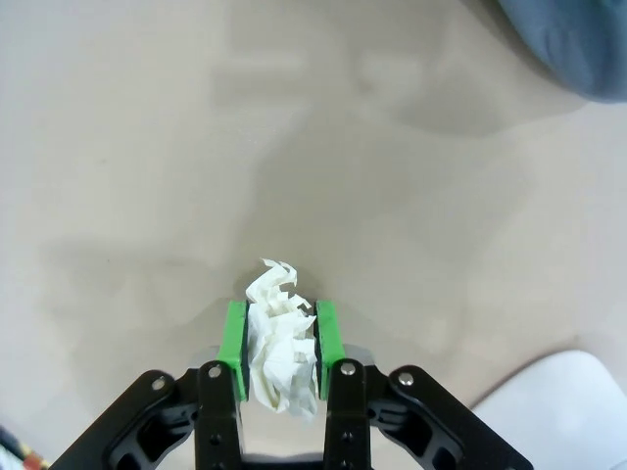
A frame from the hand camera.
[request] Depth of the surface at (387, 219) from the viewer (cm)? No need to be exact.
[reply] About 14 centimeters.
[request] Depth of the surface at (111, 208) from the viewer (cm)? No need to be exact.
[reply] About 14 centimeters.
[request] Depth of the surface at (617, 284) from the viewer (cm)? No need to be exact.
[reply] About 16 centimeters.
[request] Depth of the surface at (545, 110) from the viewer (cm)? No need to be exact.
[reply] About 12 centimeters.
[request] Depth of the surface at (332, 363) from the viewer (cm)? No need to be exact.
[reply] About 11 centimeters.
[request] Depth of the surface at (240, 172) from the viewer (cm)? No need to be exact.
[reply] About 13 centimeters.
